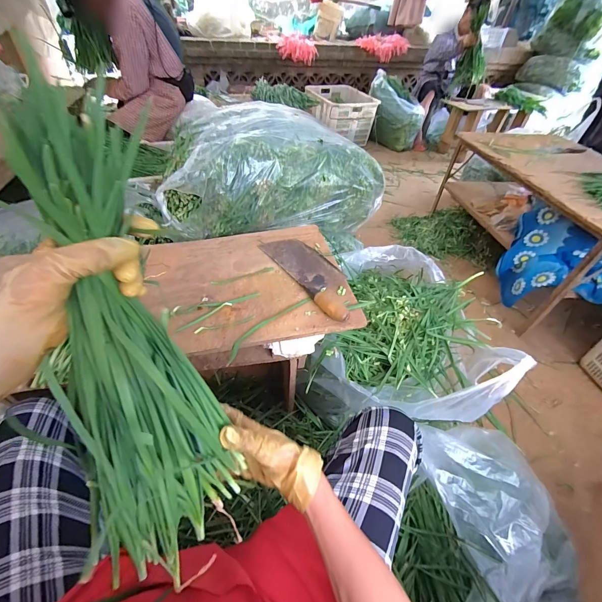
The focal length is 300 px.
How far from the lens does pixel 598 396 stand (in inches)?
43.33

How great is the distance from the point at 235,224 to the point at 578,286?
117.8cm

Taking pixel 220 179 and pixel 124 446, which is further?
pixel 220 179

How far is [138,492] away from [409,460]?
0.366 m

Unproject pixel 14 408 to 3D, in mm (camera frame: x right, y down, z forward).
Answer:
(-438, 163, 431)

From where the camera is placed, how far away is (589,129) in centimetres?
196.5

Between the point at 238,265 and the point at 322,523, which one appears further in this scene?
the point at 238,265

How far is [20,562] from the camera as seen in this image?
12.74 inches

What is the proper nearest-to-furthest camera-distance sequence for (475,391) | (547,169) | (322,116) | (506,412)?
(475,391) → (506,412) → (547,169) → (322,116)

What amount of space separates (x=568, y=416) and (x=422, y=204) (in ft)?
4.766

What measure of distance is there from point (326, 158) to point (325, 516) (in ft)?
2.648

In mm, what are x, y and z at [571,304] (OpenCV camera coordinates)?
(1190, 14, 1428)

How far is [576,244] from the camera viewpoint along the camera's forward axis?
1.140 m

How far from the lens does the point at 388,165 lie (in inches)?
99.27

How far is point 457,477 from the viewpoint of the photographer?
25.12 inches

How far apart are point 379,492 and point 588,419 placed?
1.008 m

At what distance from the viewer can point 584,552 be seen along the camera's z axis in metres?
0.813

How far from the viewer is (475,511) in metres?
0.617

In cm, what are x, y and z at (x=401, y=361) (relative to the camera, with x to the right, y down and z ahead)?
(22.2, 13.4, 69.8)

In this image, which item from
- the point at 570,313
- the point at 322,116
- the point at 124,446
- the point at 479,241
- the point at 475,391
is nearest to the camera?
the point at 124,446

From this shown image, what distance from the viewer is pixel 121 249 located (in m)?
0.231

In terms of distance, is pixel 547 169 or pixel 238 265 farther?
pixel 547 169

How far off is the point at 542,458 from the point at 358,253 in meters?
0.816
